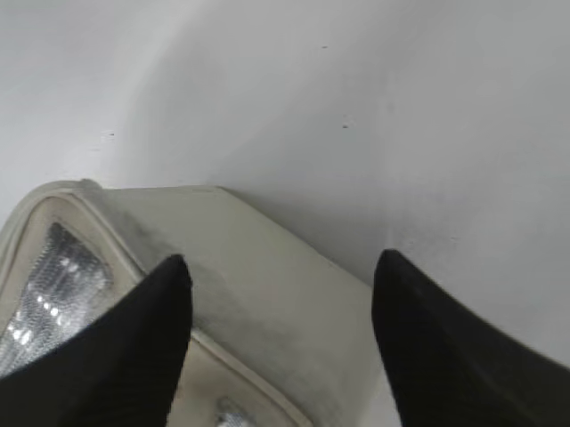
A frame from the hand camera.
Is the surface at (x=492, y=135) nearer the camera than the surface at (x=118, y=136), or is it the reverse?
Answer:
surface at (x=492, y=135)
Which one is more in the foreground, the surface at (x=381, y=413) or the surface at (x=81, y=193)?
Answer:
surface at (x=81, y=193)
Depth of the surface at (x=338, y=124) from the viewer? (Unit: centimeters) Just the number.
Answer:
28.6
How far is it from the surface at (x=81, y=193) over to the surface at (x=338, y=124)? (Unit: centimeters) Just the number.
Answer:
16.3
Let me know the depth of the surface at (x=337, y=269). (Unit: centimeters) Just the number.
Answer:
28.6
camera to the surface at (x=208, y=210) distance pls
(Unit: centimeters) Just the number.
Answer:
26.0
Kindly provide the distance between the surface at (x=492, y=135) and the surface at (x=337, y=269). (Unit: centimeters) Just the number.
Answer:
12.3
